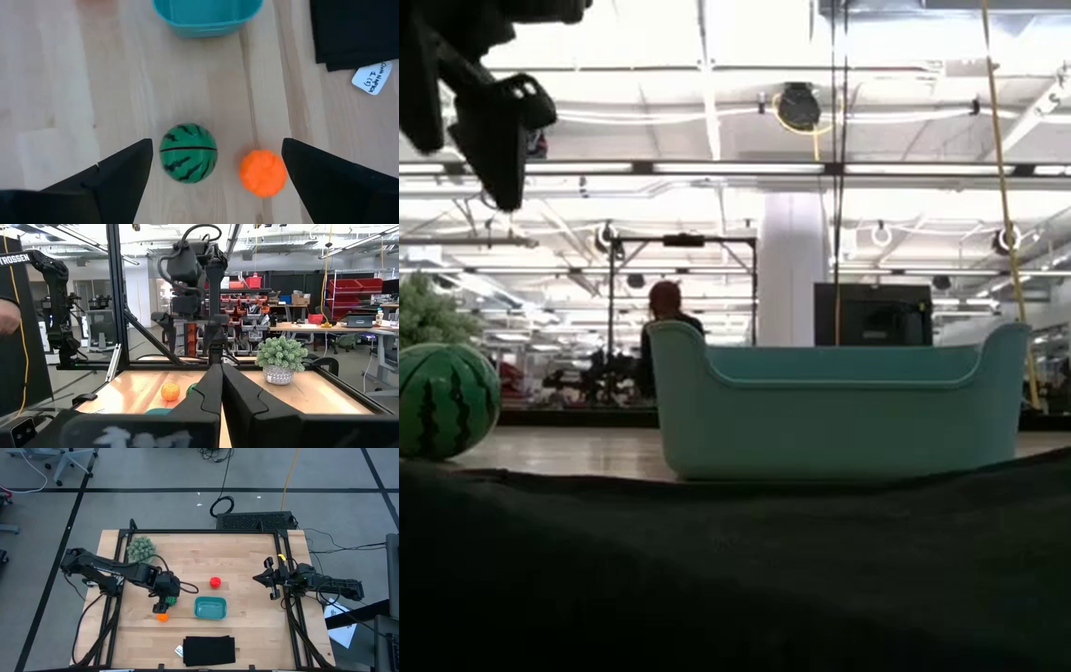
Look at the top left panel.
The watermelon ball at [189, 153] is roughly 5.7 centimetres across.
